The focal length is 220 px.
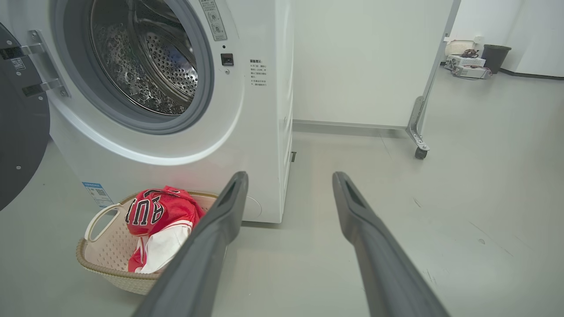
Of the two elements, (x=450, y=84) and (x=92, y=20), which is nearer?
(x=92, y=20)

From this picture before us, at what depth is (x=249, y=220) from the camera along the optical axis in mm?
611

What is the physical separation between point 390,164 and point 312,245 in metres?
0.535

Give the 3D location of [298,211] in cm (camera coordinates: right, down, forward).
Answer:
(5.3, 17.1, 68.3)

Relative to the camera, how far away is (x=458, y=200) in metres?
0.726

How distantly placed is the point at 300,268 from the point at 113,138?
553 millimetres

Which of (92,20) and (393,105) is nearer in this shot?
(92,20)

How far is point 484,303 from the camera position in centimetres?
45.7

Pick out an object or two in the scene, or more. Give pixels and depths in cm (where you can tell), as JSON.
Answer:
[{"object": "red-and-white clothes", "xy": [158, 216], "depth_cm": 44.5}, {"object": "cream basket", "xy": [101, 259]}, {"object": "white washing machine", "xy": [260, 132], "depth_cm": 44.4}, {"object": "caster", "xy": [421, 154], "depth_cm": 92.7}]

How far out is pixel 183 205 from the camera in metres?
0.476

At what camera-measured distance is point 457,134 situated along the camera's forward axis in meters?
1.129

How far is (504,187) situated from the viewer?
77.9 centimetres

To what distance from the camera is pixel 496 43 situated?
8.006 feet

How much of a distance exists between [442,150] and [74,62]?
4.287 feet

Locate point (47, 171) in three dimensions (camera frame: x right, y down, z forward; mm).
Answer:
(-972, 57, 855)

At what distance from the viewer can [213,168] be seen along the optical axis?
20.12 inches

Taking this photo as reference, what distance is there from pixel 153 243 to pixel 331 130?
3.105ft

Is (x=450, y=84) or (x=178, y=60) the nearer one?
(x=178, y=60)
